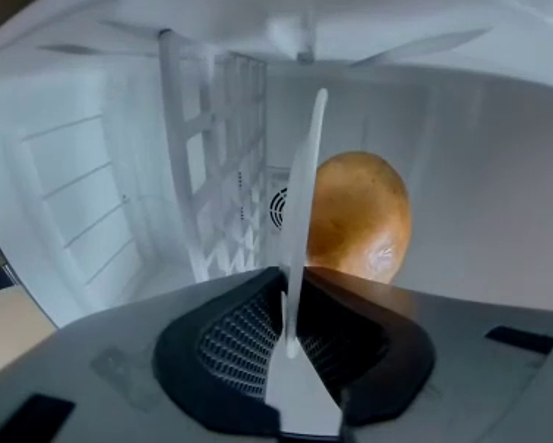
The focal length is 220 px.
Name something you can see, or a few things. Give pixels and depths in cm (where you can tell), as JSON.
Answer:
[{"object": "food", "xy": [359, 218], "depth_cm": 11.1}, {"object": "white plate", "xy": [302, 211]}]

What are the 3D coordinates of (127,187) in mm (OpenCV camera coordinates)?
(-203, -36, 269)

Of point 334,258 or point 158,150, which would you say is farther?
point 158,150

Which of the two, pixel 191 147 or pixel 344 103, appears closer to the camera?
pixel 344 103

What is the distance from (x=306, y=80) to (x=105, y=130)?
240mm

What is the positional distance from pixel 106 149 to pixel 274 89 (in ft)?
0.701

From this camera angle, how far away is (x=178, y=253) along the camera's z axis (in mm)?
363

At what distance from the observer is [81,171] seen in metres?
0.197

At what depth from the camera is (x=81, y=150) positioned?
18.9 cm

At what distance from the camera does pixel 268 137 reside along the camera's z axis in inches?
8.81

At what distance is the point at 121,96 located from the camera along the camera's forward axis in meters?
0.202

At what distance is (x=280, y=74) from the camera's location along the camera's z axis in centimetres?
18.1

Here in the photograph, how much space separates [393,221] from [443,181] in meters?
0.162

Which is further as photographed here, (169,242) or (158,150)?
(169,242)

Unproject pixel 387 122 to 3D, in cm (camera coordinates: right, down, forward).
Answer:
(11.7, -9.7, 19.8)

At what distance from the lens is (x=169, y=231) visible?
1.098ft

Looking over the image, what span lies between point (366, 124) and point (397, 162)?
0.058 m

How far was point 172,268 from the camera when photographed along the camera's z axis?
15.00 inches
